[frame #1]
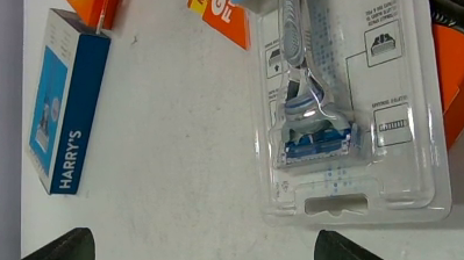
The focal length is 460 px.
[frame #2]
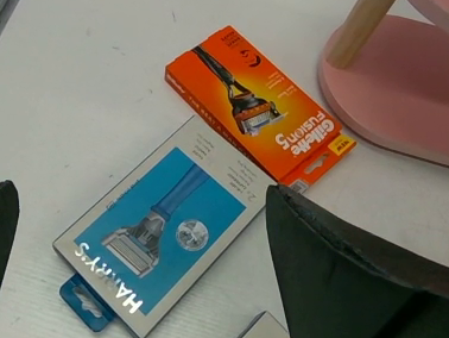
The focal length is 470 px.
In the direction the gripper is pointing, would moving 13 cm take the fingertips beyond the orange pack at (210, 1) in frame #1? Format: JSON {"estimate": false}
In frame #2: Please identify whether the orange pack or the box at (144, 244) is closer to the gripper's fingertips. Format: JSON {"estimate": "box"}
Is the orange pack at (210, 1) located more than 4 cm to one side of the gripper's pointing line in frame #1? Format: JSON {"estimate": false}
